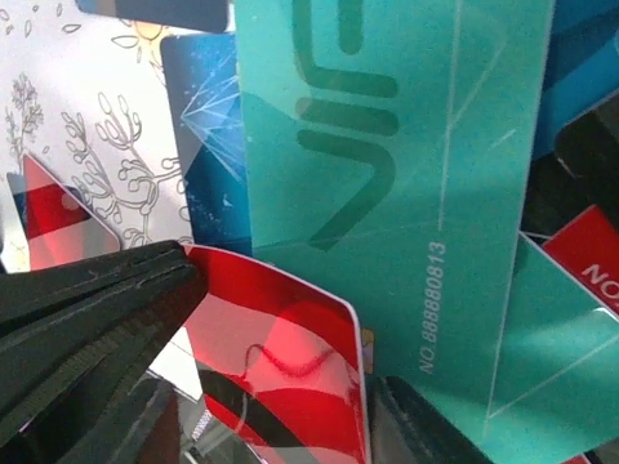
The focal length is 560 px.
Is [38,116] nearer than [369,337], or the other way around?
[369,337]

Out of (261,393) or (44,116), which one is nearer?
(261,393)

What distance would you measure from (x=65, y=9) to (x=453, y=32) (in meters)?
0.108

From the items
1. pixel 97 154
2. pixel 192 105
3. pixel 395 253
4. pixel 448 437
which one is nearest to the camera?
pixel 448 437

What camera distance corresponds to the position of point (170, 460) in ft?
0.290

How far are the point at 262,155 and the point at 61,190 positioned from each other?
97mm

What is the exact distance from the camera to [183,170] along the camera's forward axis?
132 millimetres

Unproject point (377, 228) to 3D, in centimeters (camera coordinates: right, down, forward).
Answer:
(1.2, -0.1, 9.8)

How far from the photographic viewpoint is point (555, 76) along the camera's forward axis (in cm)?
7.2

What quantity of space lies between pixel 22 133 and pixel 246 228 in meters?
0.103

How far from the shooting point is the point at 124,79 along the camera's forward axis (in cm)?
13.3

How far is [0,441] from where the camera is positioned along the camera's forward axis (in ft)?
0.334

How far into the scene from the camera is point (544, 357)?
90mm

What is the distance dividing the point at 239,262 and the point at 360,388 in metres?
0.038

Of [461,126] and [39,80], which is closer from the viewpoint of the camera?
[461,126]

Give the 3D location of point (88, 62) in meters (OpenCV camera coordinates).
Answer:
(-0.058, -0.045, 0.140)

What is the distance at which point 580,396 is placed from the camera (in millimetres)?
89

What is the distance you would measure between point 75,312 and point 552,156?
9.5 cm

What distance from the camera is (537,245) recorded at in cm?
8.3

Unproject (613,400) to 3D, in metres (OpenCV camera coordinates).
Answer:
(0.045, 0.025, 0.086)

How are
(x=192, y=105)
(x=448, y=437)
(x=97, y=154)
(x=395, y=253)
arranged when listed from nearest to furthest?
(x=448, y=437)
(x=395, y=253)
(x=192, y=105)
(x=97, y=154)

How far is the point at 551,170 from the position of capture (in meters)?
0.078

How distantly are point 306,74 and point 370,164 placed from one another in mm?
19
